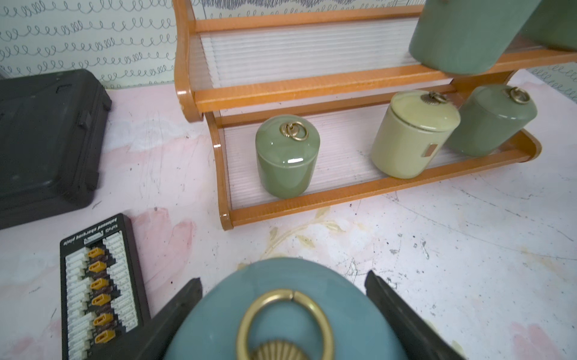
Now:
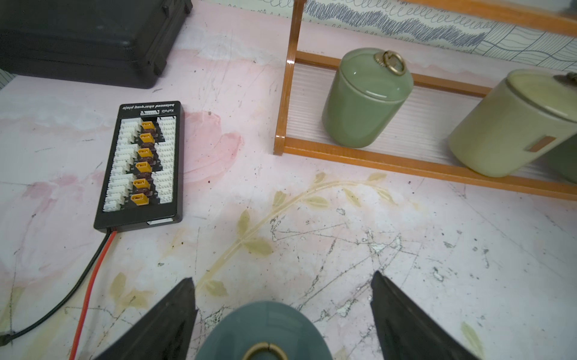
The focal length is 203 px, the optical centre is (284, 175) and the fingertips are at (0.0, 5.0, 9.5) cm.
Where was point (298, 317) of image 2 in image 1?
out of view
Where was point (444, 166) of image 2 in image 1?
[373, 183]
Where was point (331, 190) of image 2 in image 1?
[286, 241]
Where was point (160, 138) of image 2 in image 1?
[111, 259]
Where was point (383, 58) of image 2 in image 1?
[286, 129]
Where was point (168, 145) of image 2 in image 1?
[121, 264]
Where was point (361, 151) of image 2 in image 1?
[301, 196]
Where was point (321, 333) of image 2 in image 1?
out of view
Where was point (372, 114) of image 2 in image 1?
[296, 170]
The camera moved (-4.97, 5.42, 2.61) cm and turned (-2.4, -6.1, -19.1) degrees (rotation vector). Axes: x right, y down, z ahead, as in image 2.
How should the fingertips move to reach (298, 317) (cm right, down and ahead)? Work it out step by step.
Same point in image 1: out of view, so can't triangulate
Estimated depth ≈ 10.8 cm
Right of the camera ≈ 0.7 cm
Down from the camera ≈ 7.1 cm
Offset = (right, down, depth) - fingertips = (0.7, 7.1, 10.8) - (0.0, 5.0, 9.5) = (0.7, 2.1, 1.3) cm
If I closed now, would that point be between the fingertips? no
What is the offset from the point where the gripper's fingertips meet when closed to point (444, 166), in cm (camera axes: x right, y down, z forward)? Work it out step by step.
Same point in image 1: (373, 183)
Lens distortion: small
Without the rotation = (373, 183) rotated by (2.4, 6.1, 19.1) degrees = (393, 209)
Parallax in x = 393 - 444 = -51 px
Pixels from centre = 393 - 284 = 109 px
Depth = (focal length · move right - pixels from centre · move ahead) / parallax = (203 · (-4.97) - 109 · 2.61) / (-51) = (-1008.91 - 284.49) / (-51) = -1293.4 / (-51) = 25.4 cm
Right of the camera ≈ 20.2 cm
Down from the camera ≈ -1.0 cm
Offset = (right, down, depth) - fingertips = (20.2, -1.0, 25.4) - (0.0, 5.0, 9.5) = (20.2, -6.0, 15.9) cm
If I closed now, would that point be between the fingertips? no
